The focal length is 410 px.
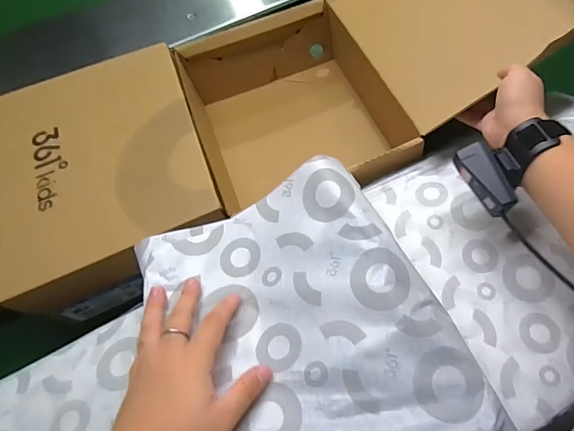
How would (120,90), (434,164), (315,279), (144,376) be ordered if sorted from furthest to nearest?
(120,90) → (434,164) → (315,279) → (144,376)

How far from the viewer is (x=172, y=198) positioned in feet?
1.658

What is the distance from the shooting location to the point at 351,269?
12.94 inches

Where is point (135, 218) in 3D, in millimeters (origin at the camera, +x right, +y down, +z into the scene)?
(-165, 2, 505)

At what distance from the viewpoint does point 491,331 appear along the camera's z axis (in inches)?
14.44

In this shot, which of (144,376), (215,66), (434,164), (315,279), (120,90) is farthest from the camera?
(215,66)

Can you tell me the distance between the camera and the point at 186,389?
0.286 m

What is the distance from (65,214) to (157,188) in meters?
0.105

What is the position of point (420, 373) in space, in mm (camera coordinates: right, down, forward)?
(96, 112, 289)

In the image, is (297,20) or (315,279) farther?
(297,20)

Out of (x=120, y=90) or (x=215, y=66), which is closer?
(x=120, y=90)

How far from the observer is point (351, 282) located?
0.324m

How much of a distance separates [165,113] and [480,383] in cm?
47.2

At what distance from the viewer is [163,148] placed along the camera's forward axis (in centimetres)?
53.7

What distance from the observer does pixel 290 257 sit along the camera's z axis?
35.8 centimetres

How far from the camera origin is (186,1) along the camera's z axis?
0.809 m

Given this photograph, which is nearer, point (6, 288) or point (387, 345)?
point (387, 345)

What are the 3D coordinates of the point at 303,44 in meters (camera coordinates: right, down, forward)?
(0.030, -0.280, 0.667)

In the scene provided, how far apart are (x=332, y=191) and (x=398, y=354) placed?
142 millimetres

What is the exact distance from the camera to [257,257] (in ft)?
1.224

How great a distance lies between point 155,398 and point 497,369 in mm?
276

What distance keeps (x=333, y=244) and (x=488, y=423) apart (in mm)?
168

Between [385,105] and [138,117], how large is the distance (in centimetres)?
31.8
